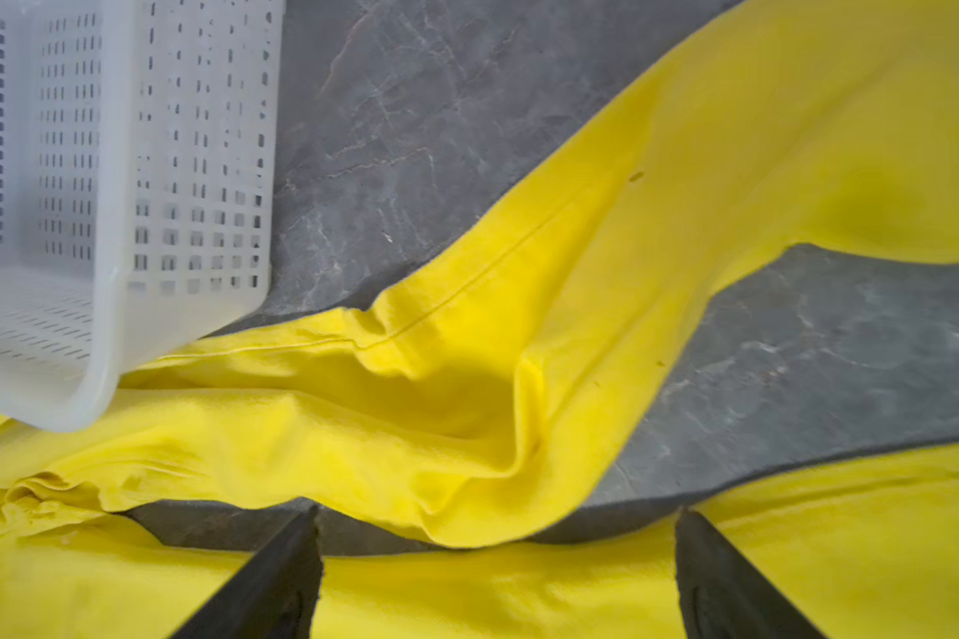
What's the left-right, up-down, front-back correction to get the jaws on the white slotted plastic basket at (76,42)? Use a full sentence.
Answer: To touch the white slotted plastic basket, the robot must shift its gripper 30.7 centimeters left, 10.1 centimeters up and 29.9 centimeters forward.
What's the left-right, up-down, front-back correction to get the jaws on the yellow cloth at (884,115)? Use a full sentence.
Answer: To touch the yellow cloth at (884,115), the robot must shift its gripper 12.4 centimeters right, 7.4 centimeters up and 8.5 centimeters forward.
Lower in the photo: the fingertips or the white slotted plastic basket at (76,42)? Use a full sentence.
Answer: The fingertips are lower in the photo.
